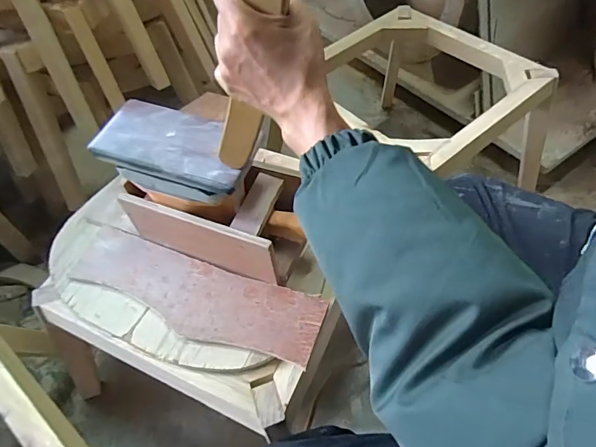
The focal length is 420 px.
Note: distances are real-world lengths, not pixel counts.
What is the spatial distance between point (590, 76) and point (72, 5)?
145.9 cm

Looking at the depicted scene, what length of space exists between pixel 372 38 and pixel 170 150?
2.503 feet

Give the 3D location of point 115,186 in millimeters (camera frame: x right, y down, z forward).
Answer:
(-351, -72, 796)

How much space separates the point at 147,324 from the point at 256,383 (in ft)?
0.61

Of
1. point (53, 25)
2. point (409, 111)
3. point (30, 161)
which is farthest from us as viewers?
point (409, 111)

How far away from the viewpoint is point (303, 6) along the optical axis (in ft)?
5.86

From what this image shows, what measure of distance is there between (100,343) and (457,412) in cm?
59.0

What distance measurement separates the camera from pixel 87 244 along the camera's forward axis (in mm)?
700

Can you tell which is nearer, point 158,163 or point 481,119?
point 158,163

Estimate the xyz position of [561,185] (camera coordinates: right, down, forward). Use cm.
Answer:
(77.2, -11.2, 122.5)

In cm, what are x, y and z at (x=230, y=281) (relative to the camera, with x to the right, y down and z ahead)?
(-10.2, 8.8, 63.1)

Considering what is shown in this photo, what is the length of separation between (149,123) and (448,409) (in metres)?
0.51

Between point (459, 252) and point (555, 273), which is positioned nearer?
point (459, 252)

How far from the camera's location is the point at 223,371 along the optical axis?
57.9 centimetres

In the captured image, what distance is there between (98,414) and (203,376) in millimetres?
516

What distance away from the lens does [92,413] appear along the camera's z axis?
3.042 feet

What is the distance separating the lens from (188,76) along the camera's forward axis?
3.401ft

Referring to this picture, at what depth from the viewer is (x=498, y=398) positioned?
0.21 m

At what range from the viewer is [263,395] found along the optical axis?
1.837 ft

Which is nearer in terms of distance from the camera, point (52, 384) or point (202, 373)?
point (202, 373)

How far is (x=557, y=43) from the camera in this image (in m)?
1.45

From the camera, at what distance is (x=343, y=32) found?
1655 millimetres

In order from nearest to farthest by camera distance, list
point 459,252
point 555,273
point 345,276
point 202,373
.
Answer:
point 459,252 → point 345,276 → point 555,273 → point 202,373
